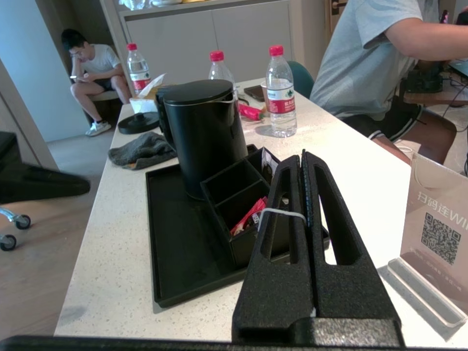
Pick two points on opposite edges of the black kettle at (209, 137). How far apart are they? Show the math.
True size ≈ 12.7 cm
Edges: (172, 145), (242, 131)
Size in pixels = sqrt((242 - 172)^2 + (145 - 131)^2) = 71 px
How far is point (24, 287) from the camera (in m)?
1.566
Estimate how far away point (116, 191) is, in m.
0.643
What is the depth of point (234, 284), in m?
0.406
